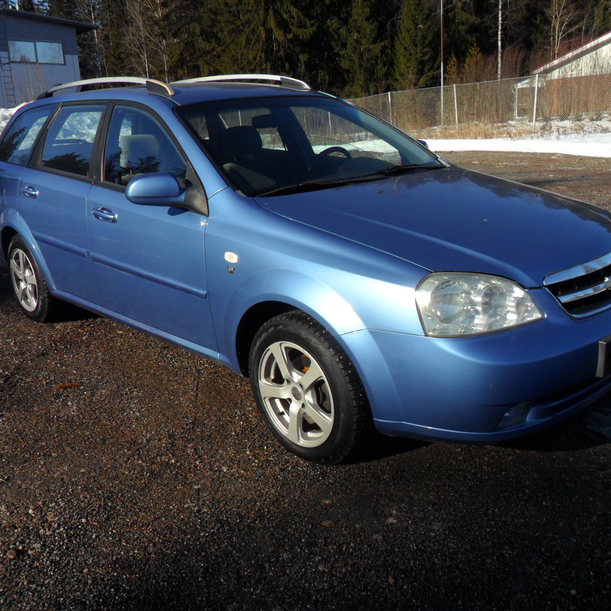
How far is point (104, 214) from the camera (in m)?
3.151
